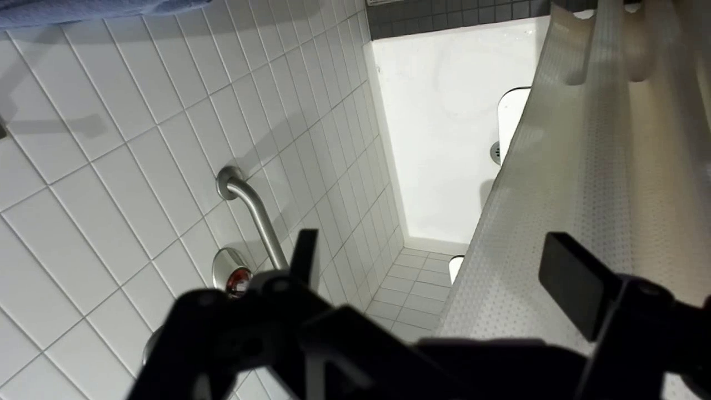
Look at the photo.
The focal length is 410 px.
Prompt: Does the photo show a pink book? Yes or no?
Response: no

Prompt: Find the curtain. Give the pixel, then the depth in inches.
Response: x=561, y=161, 20.4 inches

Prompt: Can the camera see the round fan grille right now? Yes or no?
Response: no

